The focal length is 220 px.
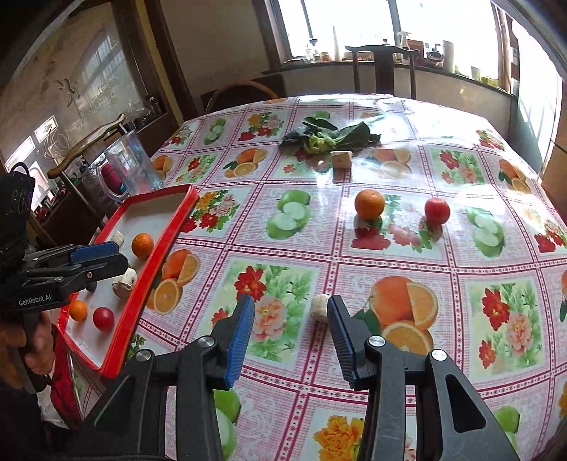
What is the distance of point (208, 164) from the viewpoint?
1.346 feet

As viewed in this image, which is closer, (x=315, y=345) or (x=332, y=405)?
(x=332, y=405)

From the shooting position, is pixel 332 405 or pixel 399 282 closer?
pixel 332 405

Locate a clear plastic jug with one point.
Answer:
[133,167]

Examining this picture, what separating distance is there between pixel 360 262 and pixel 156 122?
166.7cm

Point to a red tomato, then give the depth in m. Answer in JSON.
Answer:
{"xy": [437, 211], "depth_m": 0.197}

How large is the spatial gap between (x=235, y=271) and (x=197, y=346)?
15.5cm

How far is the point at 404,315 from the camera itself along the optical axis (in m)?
0.159

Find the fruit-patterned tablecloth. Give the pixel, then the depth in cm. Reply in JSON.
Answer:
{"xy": [389, 255], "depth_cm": 19.9}

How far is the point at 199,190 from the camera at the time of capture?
0.357 metres

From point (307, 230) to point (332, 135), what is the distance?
0.215 meters

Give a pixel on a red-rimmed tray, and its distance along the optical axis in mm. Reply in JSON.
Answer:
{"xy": [160, 248], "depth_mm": 241}

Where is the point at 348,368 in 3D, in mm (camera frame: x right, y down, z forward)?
(23, 48, 72)

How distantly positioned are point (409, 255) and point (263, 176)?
0.240m

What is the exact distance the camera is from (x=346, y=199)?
0.863 feet

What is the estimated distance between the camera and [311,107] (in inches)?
16.20

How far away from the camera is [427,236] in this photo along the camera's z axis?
204 millimetres

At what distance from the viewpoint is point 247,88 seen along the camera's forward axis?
4.591 ft

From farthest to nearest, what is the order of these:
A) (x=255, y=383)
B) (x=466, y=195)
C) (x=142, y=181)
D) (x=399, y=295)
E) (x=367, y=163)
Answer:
(x=142, y=181) > (x=367, y=163) > (x=466, y=195) > (x=399, y=295) > (x=255, y=383)

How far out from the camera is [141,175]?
35.3 centimetres

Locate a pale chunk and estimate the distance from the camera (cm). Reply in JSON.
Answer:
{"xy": [320, 308], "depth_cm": 15.8}

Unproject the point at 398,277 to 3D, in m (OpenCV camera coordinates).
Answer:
(0.101, 0.032, 0.183)
